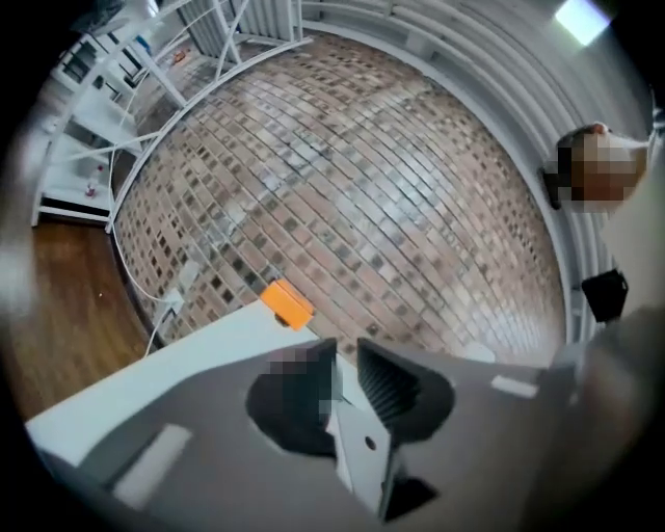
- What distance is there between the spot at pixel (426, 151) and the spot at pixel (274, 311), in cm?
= 87.6
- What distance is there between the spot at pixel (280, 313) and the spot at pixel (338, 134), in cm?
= 70.7
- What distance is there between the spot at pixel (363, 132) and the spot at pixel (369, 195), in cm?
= 30.1
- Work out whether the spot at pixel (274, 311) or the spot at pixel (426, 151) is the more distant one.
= spot at pixel (426, 151)
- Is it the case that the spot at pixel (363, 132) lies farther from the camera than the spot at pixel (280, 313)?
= Yep.
